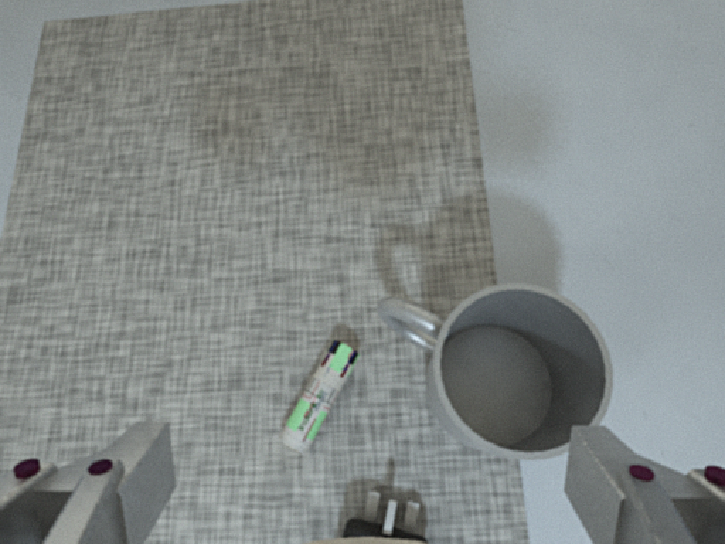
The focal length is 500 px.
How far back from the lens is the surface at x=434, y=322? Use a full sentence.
The range from the camera to the surface at x=434, y=322 is 23.5 centimetres.
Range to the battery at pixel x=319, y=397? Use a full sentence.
Measured from the camera, the battery at pixel x=319, y=397 is 28.7 centimetres away.
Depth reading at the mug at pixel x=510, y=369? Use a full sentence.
The distance between the lens and the mug at pixel x=510, y=369 is 29.6 centimetres.
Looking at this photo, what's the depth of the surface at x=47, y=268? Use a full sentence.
By my estimate, the surface at x=47, y=268 is 34.7 centimetres from the camera.
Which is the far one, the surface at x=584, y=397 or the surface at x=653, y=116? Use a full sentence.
Of the surface at x=584, y=397 and the surface at x=653, y=116, the camera is farther from the surface at x=653, y=116.
